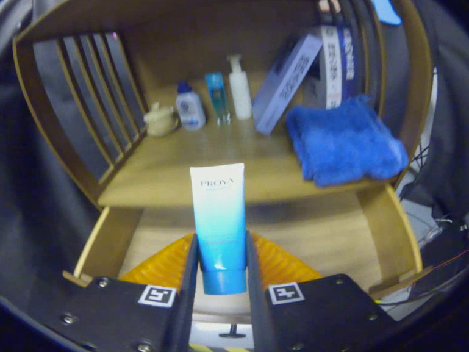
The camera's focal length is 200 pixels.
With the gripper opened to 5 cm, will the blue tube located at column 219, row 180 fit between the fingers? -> Yes.
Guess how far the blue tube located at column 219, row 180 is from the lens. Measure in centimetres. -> That's 13.9 cm.
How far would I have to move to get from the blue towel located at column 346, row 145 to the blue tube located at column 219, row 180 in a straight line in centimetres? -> Best guess: 21.2 cm.
